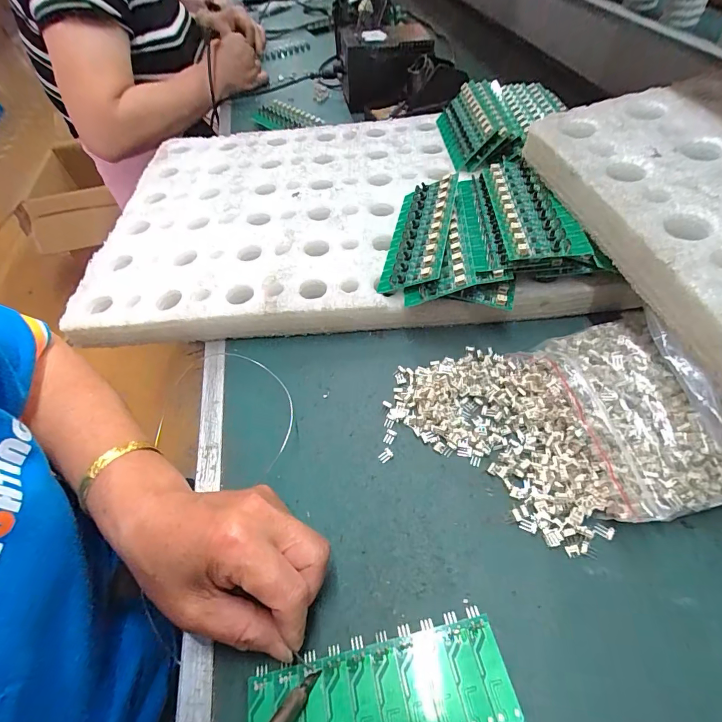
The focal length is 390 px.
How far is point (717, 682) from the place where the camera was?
0.206 meters

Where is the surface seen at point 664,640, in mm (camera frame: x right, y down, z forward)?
(170, 157, 219)

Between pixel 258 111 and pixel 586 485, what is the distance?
0.725 meters

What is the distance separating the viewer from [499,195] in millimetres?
360

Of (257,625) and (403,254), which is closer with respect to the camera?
(257,625)

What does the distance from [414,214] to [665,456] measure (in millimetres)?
287

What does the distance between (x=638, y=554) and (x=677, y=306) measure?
0.521 feet

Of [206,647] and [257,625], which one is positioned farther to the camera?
[206,647]

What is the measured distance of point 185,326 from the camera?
0.363 metres

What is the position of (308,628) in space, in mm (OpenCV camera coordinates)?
(-32, 162, 237)

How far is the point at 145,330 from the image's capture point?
0.364m

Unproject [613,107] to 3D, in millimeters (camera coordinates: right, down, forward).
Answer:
(234, -234, 361)

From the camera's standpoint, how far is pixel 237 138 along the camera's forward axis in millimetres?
569

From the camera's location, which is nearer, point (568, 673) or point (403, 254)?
point (568, 673)

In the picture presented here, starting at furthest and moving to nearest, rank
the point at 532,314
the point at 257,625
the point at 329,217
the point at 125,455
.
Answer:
the point at 329,217
the point at 532,314
the point at 125,455
the point at 257,625

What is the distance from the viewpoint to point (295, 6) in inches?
44.53

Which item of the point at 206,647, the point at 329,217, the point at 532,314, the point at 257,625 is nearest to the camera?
the point at 257,625

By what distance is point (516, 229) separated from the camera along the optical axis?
1.061 feet

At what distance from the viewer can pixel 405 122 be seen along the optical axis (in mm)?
566

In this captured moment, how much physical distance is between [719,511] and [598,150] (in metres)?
0.282

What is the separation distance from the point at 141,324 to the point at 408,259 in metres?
0.251

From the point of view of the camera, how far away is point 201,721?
21.5 centimetres

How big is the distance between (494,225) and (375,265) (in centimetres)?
11.3
